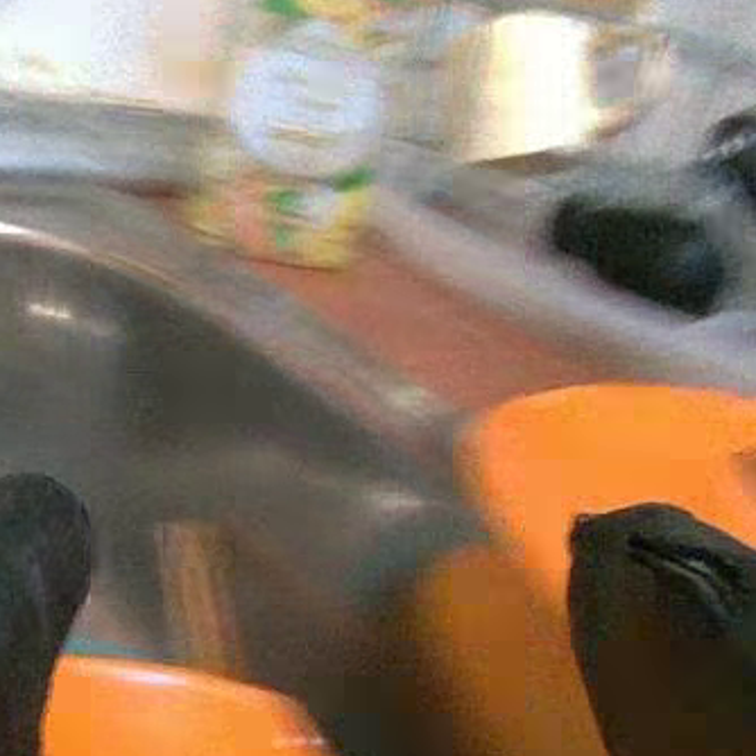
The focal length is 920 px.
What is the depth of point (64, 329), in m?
0.351
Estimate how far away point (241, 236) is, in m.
0.391
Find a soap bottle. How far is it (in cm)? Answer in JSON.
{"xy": [329, 12], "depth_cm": 35.0}
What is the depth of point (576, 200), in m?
0.400
